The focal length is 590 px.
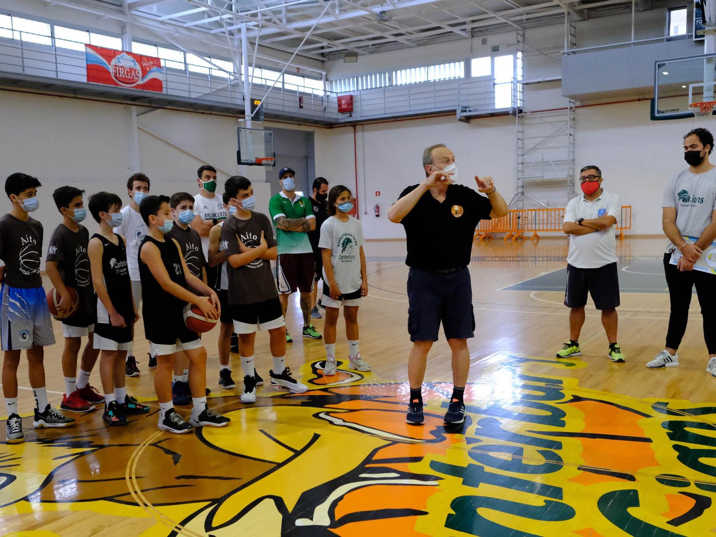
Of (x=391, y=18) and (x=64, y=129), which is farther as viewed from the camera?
(x=391, y=18)

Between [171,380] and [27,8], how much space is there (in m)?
16.6

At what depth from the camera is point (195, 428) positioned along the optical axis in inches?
157

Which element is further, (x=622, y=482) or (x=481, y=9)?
(x=481, y=9)

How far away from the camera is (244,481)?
317cm

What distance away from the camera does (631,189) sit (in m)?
20.4

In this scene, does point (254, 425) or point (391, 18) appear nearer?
point (254, 425)

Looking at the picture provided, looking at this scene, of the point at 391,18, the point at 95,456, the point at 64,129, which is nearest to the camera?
the point at 95,456

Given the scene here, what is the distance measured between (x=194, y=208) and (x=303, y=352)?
1.82m

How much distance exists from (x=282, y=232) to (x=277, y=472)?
339cm

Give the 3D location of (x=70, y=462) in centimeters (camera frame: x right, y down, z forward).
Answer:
(-170, 115, 353)

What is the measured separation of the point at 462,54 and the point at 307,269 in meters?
19.4

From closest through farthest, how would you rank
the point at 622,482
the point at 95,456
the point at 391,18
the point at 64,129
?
1. the point at 622,482
2. the point at 95,456
3. the point at 64,129
4. the point at 391,18

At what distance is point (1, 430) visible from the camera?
13.6 feet

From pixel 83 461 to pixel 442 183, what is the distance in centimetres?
270

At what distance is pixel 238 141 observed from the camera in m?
19.1

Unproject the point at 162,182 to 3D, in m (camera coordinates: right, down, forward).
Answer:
(-6.08, -2.69, 18.57)

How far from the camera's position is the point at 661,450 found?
3.33 metres

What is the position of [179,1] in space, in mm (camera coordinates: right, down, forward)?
(-5793, -8694, 19367)

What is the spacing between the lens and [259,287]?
4.49 meters

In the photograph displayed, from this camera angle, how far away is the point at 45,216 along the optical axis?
16.3 metres

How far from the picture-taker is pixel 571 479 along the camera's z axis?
3018 mm

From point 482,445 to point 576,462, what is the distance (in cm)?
54
